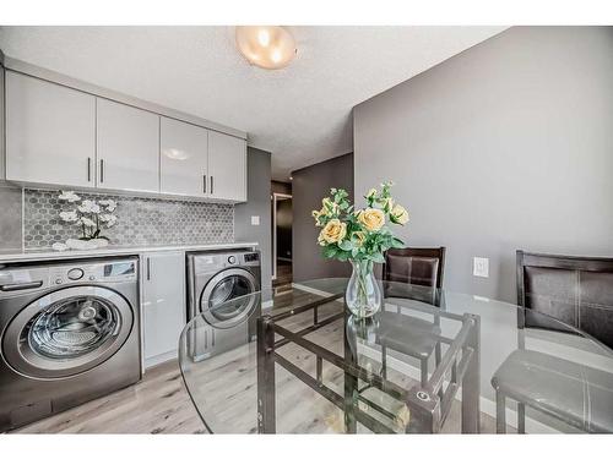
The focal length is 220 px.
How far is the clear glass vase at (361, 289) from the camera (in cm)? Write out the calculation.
Edges: (363, 260), (363, 318)
Real size ~ 28.2 cm
Size in the image = 318 - 260 = 58 px
Depth = focal length * real size / size in the image = 220 * 28.2 / 58 = 107.0 cm
